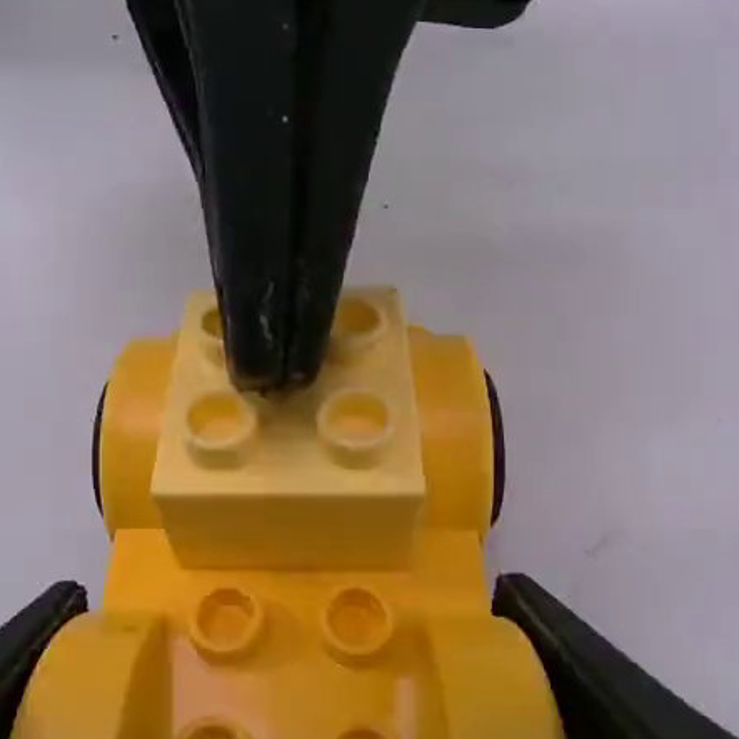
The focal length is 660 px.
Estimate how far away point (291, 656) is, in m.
0.077
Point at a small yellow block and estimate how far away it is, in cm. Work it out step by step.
Location: (307, 477)
Edges: (162, 428), (419, 428)
Apparent span = 419 - 162 = 257 px
Real span ≈ 3.1 cm
Distance from the camera = focal length × real span / apparent span = 660 × 3.1 / 257 = 8.0 cm
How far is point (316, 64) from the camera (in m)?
0.061
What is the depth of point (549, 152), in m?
0.188
